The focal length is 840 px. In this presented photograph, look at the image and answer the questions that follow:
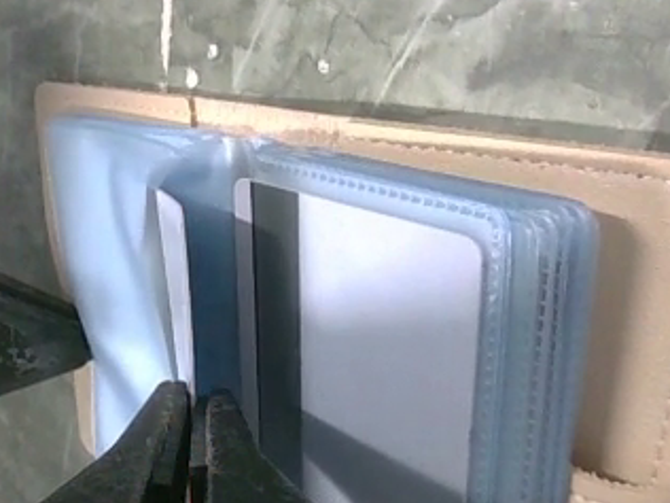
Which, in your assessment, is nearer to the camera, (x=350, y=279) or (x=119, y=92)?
(x=350, y=279)

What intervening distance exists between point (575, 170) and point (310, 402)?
5.8 centimetres

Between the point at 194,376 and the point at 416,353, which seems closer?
the point at 416,353

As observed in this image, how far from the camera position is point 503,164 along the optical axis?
122 millimetres

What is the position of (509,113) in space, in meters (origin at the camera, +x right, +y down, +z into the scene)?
(0.024, -0.019, 0.124)

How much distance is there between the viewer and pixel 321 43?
14.4cm

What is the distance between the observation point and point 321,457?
0.14 meters

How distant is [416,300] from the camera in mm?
118

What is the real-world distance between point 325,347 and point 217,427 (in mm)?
27

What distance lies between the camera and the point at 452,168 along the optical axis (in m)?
0.13

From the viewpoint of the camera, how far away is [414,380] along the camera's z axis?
12.2cm

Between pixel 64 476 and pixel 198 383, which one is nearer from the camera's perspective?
pixel 198 383

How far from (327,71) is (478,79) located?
1.16 inches

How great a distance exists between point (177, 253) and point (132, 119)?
0.125ft

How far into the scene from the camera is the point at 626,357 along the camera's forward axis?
0.378 ft

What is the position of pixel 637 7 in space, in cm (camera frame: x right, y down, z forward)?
(3.7, -3.0, 11.0)

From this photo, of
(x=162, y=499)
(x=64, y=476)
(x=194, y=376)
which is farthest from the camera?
(x=64, y=476)

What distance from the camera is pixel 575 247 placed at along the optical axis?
108 millimetres

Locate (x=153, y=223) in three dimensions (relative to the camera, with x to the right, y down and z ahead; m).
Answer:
(-0.038, -0.006, 0.174)

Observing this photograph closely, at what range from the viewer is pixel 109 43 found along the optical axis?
185 mm

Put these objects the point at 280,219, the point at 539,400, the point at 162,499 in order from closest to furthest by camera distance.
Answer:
the point at 162,499
the point at 539,400
the point at 280,219

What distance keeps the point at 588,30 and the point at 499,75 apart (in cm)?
1.4

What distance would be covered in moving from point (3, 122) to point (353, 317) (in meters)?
0.14
